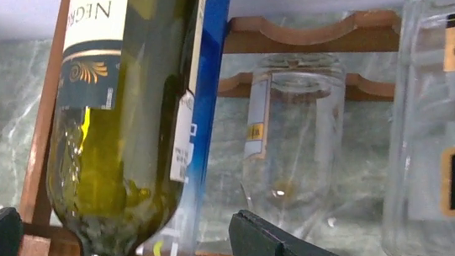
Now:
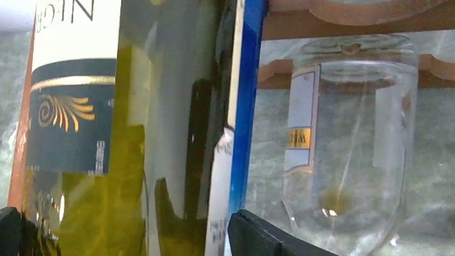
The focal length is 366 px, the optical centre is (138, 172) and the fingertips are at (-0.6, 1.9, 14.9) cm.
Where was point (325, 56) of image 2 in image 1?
[276, 70]
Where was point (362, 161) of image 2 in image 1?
[308, 158]
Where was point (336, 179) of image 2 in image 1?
[287, 172]
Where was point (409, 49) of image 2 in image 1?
[338, 67]
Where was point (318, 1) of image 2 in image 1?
[267, 25]
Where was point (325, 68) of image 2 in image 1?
[275, 78]
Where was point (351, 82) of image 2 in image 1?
[296, 90]
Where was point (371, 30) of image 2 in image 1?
[307, 49]
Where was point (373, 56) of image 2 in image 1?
[312, 71]
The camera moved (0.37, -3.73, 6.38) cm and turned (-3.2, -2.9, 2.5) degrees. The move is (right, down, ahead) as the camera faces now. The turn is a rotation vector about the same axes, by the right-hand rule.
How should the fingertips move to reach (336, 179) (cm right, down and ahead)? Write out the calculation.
Match in image 1: (287, 172)
Lens distortion: small
With the camera's turn undone = (287, 172) rotated by (3.2, 2.9, -2.5) degrees = (309, 144)
Shift in y = 144 - 179 = -35 px
Pixels from centre = 144 - 172 = -28 px
Depth = (focal length * move down - pixels from centre * move ahead) / shift = (366 * (-3.73) - (-28) * 6.38) / (-35) = (-1365.18 - (-178.64)) / (-35) = -1186.54 / (-35) = 33.9 cm
Right of the camera ~ 18.5 cm
Down from the camera ~ 0.7 cm
From the fingertips = (right, down, depth) - fingertips = (18.5, 0.7, 33.9) - (-0.6, 1.9, 14.9) = (19.1, -1.2, 19.0) cm
Would closing now pinch that exact spot? no
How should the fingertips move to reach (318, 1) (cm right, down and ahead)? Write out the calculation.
Match in image 1: (267, 25)
Lens distortion: small
With the camera's turn undone = (267, 25) rotated by (3.2, 2.9, -2.5) degrees = (284, -9)
Shift in x = 284 - 318 = -34 px
Pixels from centre = 284 - 138 = 146 px
Depth = (focal length * move right - pixels from centre * move ahead) / shift = (366 * 0.37 - 146 * 6.38) / (-34) = (135.42 - 931.48) / (-34) = -796.06 / (-34) = 23.4 cm
Right of the camera ~ 11.6 cm
Down from the camera ~ -11.1 cm
From the fingertips = (right, down, depth) - fingertips = (11.6, -11.1, 23.4) - (-0.6, 1.9, 14.9) = (12.2, -13.0, 8.5) cm
Would closing now pinch that exact spot? no
